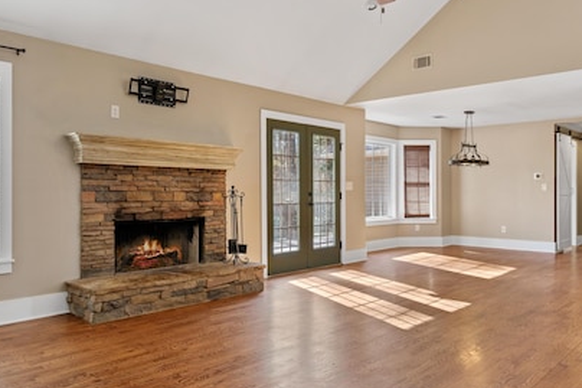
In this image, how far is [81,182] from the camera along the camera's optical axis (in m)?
4.81

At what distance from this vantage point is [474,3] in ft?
19.7

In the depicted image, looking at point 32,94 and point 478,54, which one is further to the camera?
point 478,54

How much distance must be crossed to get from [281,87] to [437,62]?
2092 millimetres

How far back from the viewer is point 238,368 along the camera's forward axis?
3268 mm

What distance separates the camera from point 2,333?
4094mm

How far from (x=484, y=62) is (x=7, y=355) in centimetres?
577

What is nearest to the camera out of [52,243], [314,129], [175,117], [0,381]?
[0,381]

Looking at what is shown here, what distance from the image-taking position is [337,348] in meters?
3.66

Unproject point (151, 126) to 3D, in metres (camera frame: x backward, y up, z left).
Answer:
(-5.36, 0.74, 1.51)

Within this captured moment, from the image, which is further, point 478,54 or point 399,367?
point 478,54

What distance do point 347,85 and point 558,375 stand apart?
16.2 feet

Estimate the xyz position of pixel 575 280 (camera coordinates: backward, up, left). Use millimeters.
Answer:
(-6233, -1106, -3649)

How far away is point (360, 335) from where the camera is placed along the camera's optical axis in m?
3.95

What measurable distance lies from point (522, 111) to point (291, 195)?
169 inches

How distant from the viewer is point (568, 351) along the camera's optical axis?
352 cm

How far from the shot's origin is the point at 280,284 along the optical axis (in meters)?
6.12

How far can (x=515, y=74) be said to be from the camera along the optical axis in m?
5.79

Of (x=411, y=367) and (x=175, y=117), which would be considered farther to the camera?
(x=175, y=117)

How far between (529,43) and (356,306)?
144 inches

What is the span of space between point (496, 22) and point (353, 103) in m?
2.35

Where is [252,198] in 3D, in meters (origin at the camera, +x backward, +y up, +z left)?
(-6.40, -0.05, 0.49)

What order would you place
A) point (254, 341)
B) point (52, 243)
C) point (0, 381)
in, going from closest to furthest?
1. point (0, 381)
2. point (254, 341)
3. point (52, 243)
